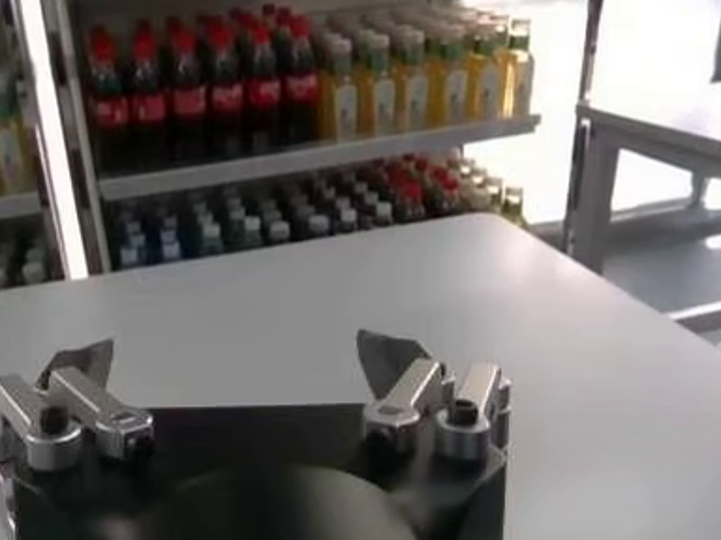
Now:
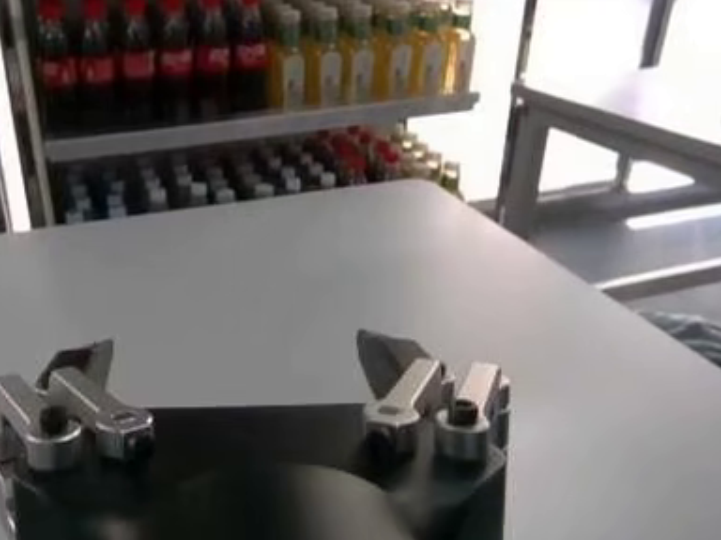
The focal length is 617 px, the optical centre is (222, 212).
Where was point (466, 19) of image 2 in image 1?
[523, 40]
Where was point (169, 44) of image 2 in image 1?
[220, 79]
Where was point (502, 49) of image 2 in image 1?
[563, 70]
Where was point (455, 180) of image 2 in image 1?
[518, 206]
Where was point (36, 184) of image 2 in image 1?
[91, 222]
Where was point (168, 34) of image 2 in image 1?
[218, 69]
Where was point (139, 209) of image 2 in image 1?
[193, 246]
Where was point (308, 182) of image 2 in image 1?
[364, 213]
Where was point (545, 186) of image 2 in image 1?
[617, 206]
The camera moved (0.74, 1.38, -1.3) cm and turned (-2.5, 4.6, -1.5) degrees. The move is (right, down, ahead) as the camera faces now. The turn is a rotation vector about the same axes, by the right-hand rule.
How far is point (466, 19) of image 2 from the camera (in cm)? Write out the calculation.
Same point in image 1: (523, 40)
Lens distortion: small
Corrected for the turn = (523, 40) rotated by (2.5, -4.6, 1.5) degrees = (472, 24)
Disparity in x = 472 - 466 = 6 px, too small to triangulate
Depth ≈ 124.2 cm
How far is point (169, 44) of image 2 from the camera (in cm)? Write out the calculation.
Same point in image 1: (220, 79)
Lens distortion: small
Corrected for the turn = (220, 79) rotated by (2.5, -4.6, 1.5) degrees = (174, 49)
Disparity in x = 174 - 169 = 5 px, too small to triangulate
Depth ≈ 112.5 cm
